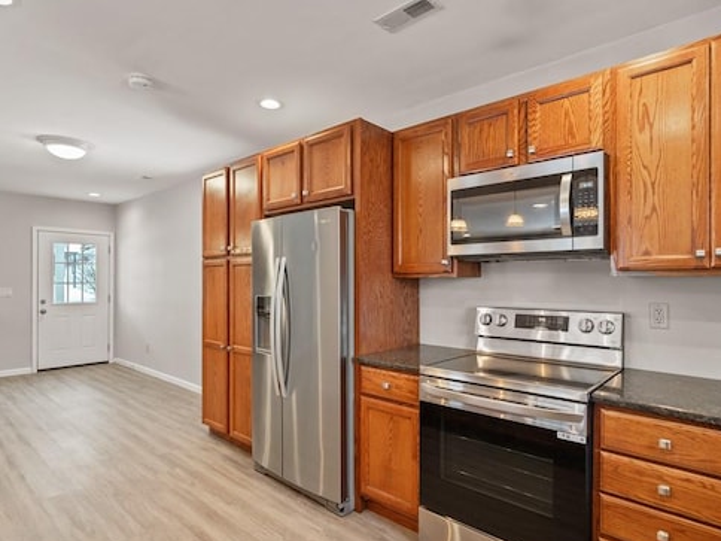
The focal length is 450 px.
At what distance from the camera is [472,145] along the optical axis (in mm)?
2589

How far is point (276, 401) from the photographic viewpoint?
3073 mm

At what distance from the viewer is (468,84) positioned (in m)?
2.96

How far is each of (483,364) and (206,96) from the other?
101 inches

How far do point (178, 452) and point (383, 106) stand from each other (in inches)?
124

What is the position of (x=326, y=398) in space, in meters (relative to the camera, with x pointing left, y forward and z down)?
(0.20, 2.75, 0.79)

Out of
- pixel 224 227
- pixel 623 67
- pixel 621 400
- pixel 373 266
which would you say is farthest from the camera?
pixel 224 227

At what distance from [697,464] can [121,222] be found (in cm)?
779

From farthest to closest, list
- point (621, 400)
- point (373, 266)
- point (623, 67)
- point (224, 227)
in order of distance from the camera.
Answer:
point (224, 227)
point (373, 266)
point (623, 67)
point (621, 400)

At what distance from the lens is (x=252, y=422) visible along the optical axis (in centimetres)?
333

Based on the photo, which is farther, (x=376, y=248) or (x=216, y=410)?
(x=216, y=410)

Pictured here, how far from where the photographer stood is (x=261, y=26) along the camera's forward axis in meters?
2.33

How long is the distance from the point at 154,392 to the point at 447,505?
173 inches

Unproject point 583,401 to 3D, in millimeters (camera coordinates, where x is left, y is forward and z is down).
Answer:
(-906, 1795, 533)

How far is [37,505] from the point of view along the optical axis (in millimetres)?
2769

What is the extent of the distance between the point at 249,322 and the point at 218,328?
1.71 feet

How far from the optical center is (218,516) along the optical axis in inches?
105

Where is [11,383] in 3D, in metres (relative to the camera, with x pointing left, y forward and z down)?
(4.56, 5.93, 1.48)

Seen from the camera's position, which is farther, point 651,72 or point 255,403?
point 255,403

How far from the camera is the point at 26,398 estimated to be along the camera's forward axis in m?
5.21

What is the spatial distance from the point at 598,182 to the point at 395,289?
1381 millimetres

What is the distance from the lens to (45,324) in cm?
671

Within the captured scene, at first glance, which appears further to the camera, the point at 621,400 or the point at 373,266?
the point at 373,266
